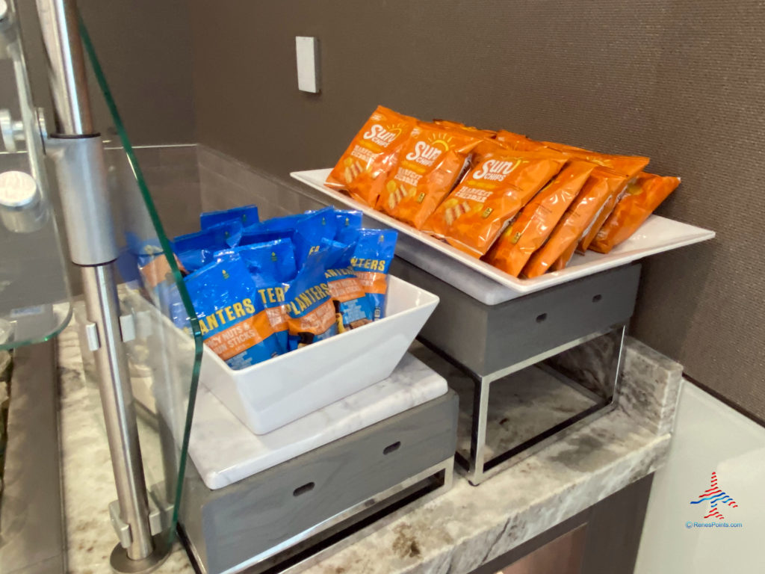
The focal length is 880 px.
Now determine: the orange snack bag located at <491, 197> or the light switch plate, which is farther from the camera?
The light switch plate.
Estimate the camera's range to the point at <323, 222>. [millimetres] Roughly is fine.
971 mm.
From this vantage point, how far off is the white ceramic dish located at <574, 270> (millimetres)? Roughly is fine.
914 mm.
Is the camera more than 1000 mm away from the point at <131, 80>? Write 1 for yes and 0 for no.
1
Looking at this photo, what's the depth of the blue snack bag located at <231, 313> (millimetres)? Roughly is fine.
856 mm.
